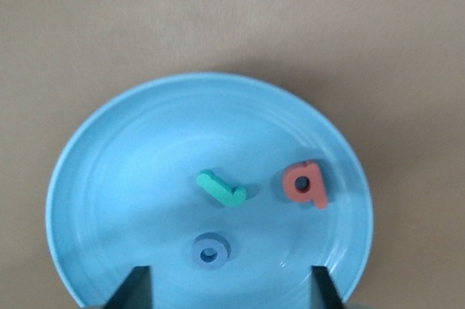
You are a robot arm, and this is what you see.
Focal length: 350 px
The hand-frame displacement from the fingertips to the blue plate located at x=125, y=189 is 7 centimeters to the left, 3 centimeters up and 6 centimeters forward.
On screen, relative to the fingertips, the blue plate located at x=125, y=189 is higher.
